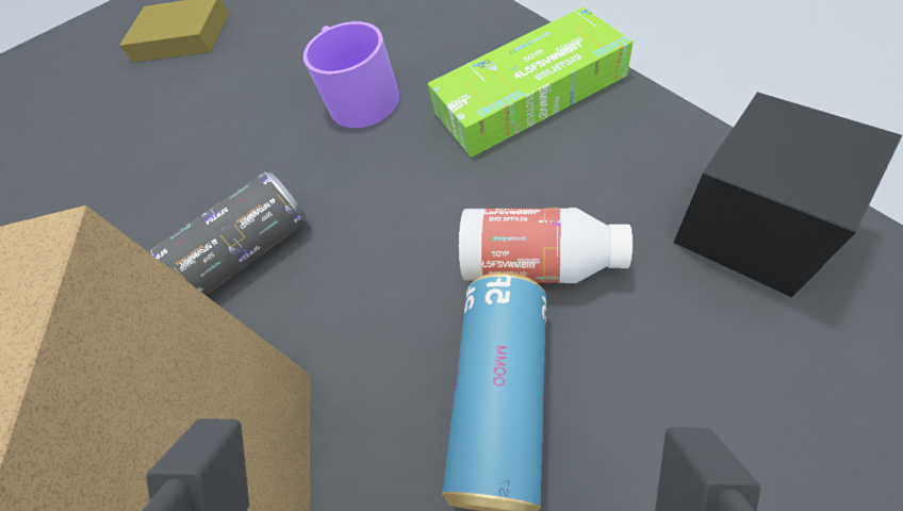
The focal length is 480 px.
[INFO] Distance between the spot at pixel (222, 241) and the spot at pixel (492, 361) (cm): 23.0
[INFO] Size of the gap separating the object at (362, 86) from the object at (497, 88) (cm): 4.4
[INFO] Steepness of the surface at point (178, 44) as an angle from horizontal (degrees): 90
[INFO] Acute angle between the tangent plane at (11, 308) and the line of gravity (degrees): 90
